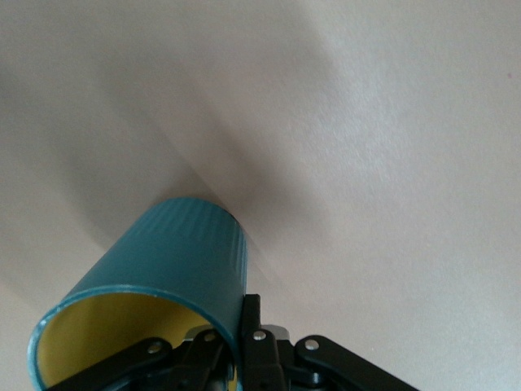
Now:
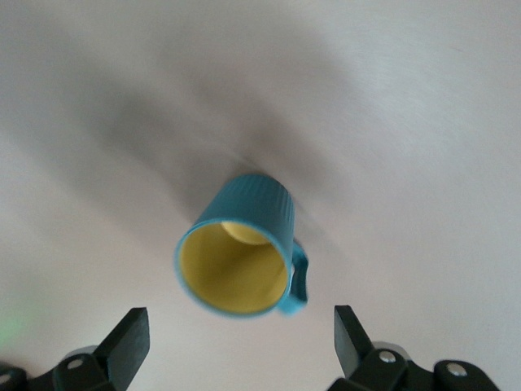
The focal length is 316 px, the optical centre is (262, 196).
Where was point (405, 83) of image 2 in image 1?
[437, 110]
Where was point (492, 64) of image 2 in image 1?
out of view
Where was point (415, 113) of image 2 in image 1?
[437, 154]
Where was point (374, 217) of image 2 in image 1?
[347, 276]
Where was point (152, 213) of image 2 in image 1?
[29, 210]
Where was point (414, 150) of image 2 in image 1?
[421, 201]
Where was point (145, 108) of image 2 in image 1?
[38, 45]
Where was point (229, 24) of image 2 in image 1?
out of view
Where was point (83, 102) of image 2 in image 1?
out of view
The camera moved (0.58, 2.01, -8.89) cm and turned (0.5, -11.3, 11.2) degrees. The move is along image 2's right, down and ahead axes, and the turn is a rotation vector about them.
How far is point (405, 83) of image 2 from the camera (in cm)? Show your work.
Same point in image 1: (437, 110)
Lens distortion: small
Corrected for the turn = (437, 110) rotated by (-0.5, 11.3, -11.2) degrees = (504, 58)
Parallax in x = 504 - 405 = 99 px
Pixels from centre = 504 - 262 = 242 px
Depth = (focal length * move right - pixels from centre * move ahead) / parallax = (316 * 0.58 - 242 * (-8.89)) / 99 = (183.28 - (-2151.38)) / 99 = 2334.66 / 99 = 23.6 cm
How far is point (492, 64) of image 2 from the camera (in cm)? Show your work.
Same point in image 1: out of view, so can't triangulate
Depth by eye ~ 22.4 cm
